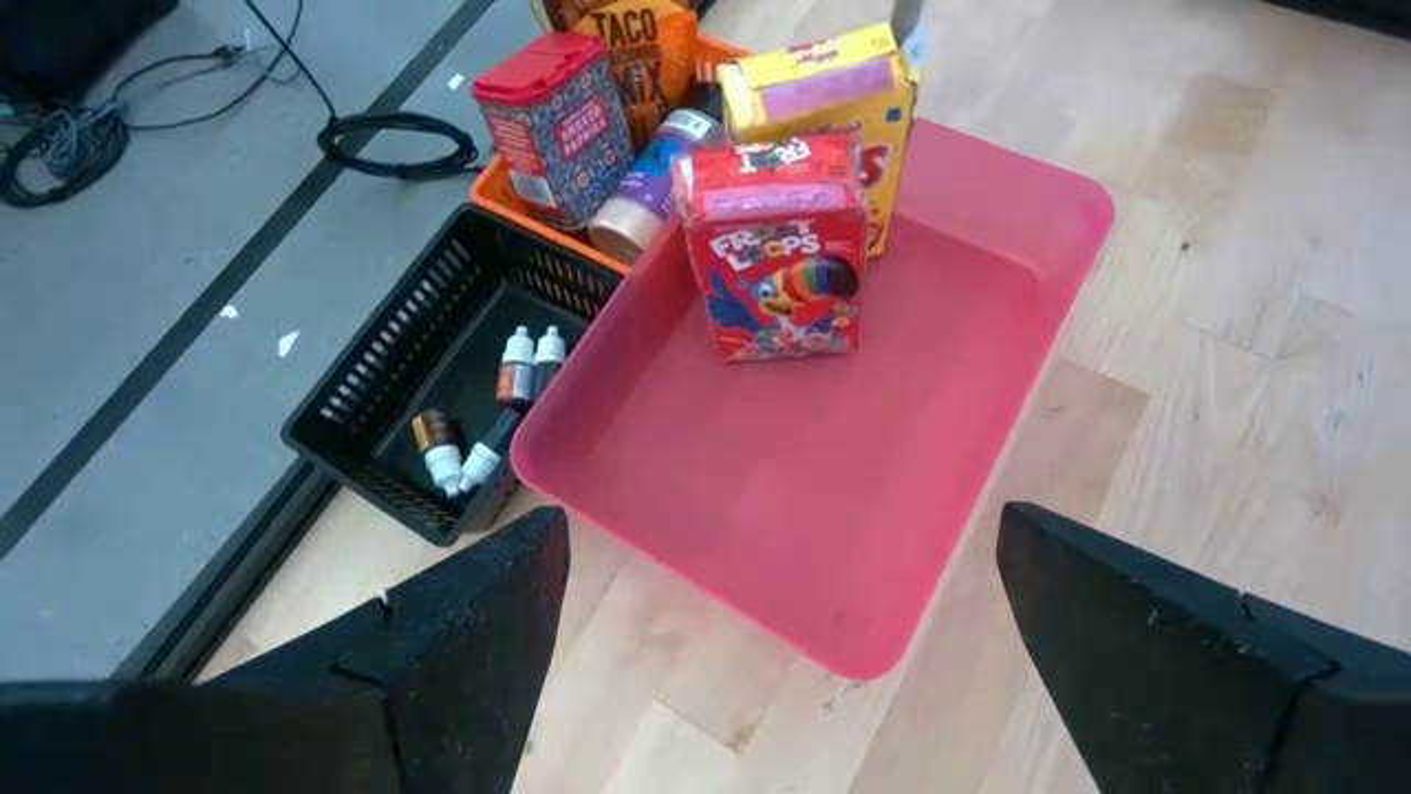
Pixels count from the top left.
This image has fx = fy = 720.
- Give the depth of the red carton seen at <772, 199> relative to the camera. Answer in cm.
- 27.3 centimeters
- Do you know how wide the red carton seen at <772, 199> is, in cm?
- 7.2 centimeters
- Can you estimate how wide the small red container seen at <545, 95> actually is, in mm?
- 71 millimeters
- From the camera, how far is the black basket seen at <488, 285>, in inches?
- 16.3 inches
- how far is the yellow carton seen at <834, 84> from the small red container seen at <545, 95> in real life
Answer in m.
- 0.143 meters
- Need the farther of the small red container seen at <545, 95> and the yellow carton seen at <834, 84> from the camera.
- the small red container
